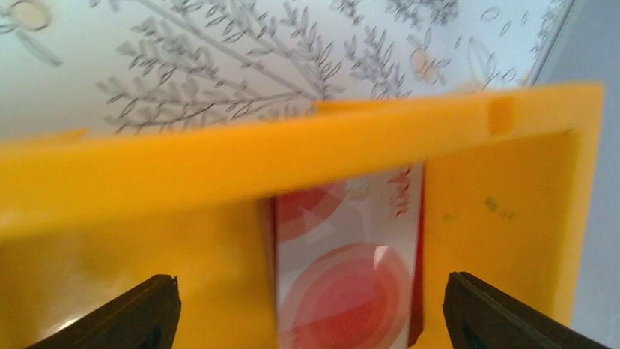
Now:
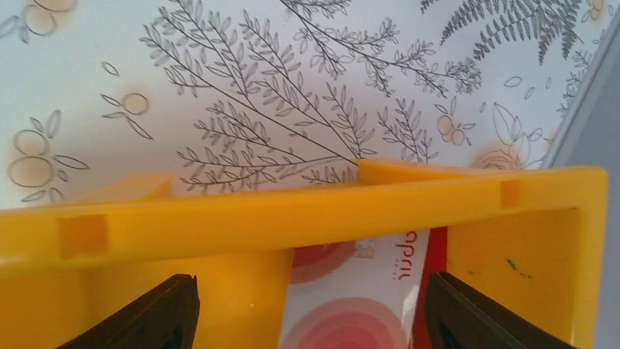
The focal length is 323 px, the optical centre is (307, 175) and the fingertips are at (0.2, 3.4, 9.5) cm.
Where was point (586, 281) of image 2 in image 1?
[573, 216]
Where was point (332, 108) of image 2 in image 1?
[291, 34]
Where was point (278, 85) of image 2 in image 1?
[224, 3]
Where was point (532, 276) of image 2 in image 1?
[513, 217]
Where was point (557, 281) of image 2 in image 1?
[542, 218]
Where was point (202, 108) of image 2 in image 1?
[126, 27]
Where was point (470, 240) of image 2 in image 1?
[450, 179]
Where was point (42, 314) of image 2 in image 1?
out of view
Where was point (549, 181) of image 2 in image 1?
[542, 99]
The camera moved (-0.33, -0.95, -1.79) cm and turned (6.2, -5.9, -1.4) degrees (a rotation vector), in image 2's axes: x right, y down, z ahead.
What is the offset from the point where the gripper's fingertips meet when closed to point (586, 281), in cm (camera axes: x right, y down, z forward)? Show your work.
Match in image 1: (573, 216)
Lens distortion: small
Without the rotation = (573, 216) rotated by (-6.2, 5.9, 1.4) degrees = (640, 266)
Parallax in x = 640 - 586 = 54 px
Pixels from centre = 640 - 307 = 333 px
Depth = (focal length · move right - pixels from centre · move ahead) / parallax = (323 · (-0.33) - 333 · (-1.79)) / 54 = (-106.59 - (-596.07)) / 54 = 489.48 / 54 = 9.1 cm
Right of the camera = (x - centre x) · depth / focal length = (586 - 307) · 9.1 / 323 = 7.9 cm
Down from the camera = (y - centre y) · depth / focal length = (281 - 175) · 9.1 / 323 = 3.0 cm
Offset = (right, down, depth) - fingertips = (7.9, 3.0, 9.1) - (0.2, 3.4, 9.5) = (7.7, -0.4, -0.4) cm
Between the fingers? no
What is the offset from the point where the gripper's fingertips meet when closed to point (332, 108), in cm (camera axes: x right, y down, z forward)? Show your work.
Match in image 1: (291, 34)
Lens distortion: small
Without the rotation = (291, 34) rotated by (-6.2, 5.9, 1.4) degrees = (327, 74)
Parallax in y = 74 - 108 = -34 px
Pixels from centre = 74 - 175 = -101 px
Depth = (focal length · move down - pixels from centre · move ahead) / parallax = (323 · (-0.95) - (-101) · (-1.79)) / (-34) = (-306.85 - 180.79) / (-34) = -487.64 / (-34) = 14.3 cm
Right of the camera = (x - centre x) · depth / focal length = (332 - 307) · 14.3 / 323 = 1.1 cm
Down from the camera = (y - centre y) · depth / focal length = (108 - 175) · 14.3 / 323 = -3.0 cm
Offset = (right, down, depth) - fingertips = (1.1, -3.0, 14.3) - (0.2, 3.4, 9.5) = (0.9, -6.4, 4.8) cm
Between the fingers? no
